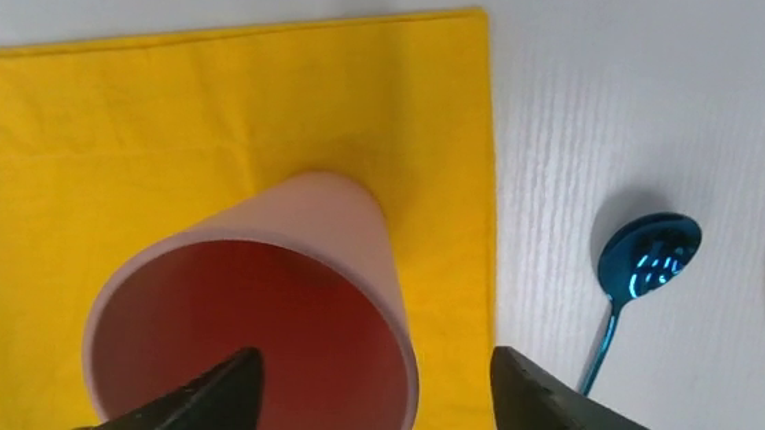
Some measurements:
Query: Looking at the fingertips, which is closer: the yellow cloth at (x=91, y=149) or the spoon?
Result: The spoon.
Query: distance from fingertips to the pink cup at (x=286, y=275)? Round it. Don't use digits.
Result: Twelve centimetres.
